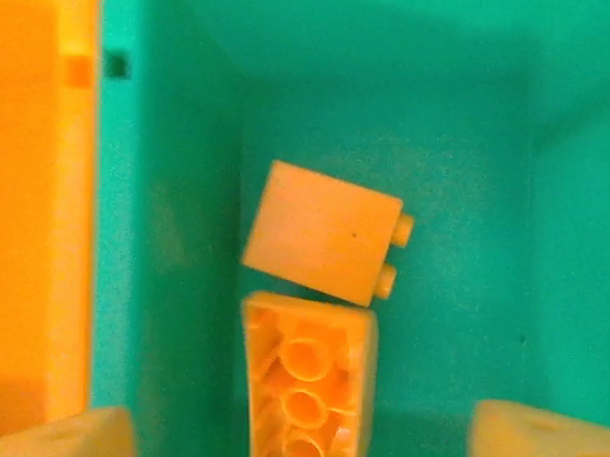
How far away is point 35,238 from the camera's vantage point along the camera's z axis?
188 mm

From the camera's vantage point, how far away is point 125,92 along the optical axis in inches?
4.06

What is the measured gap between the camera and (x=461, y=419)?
16.4cm

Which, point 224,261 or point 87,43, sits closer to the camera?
point 87,43

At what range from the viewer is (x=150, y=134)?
10.8cm

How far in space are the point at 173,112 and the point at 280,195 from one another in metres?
0.038

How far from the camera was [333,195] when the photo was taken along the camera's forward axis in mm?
140

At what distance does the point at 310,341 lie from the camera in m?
0.142

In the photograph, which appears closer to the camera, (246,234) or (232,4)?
(232,4)

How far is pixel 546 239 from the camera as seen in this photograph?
0.152 m

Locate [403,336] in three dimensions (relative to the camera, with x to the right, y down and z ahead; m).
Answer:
(0.033, 0.036, 0.167)

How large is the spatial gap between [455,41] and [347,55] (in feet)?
0.104

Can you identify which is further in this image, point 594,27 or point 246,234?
point 246,234

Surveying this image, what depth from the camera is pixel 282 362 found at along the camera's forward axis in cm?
14.4

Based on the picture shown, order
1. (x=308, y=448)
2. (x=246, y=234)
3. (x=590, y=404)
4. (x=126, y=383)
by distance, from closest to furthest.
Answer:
(x=126, y=383) < (x=590, y=404) < (x=308, y=448) < (x=246, y=234)

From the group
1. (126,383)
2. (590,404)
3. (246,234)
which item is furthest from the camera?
(246,234)

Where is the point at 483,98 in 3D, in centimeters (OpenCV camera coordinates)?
(5.9, -4.3, 16.6)

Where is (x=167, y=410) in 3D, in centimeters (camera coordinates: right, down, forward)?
(-3.3, 4.4, 11.8)

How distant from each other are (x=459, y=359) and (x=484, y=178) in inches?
2.38

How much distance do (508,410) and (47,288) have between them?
0.168m

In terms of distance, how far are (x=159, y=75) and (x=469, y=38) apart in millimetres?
84

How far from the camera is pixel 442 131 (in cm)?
16.7

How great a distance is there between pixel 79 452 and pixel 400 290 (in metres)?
0.116
